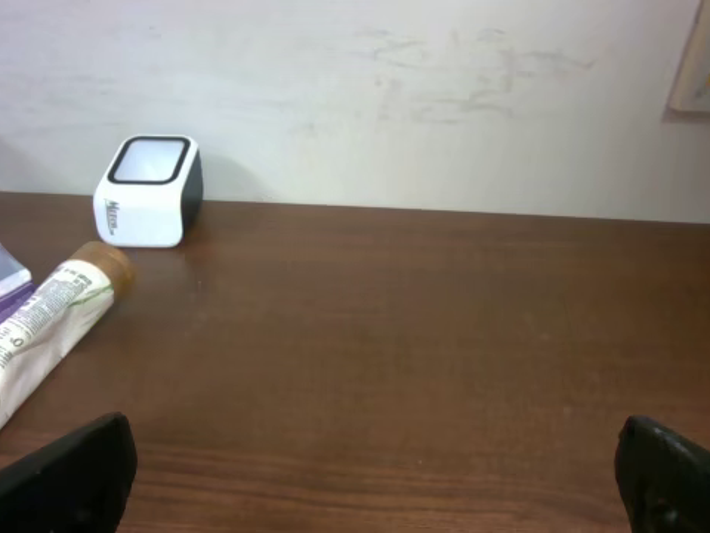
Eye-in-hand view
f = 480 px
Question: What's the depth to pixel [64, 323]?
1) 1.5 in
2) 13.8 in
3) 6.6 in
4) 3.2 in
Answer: 2

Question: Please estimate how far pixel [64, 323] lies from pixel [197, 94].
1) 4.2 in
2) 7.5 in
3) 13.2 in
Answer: 3

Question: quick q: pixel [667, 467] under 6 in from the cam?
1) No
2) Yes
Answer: 2

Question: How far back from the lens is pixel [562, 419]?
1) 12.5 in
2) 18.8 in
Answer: 1

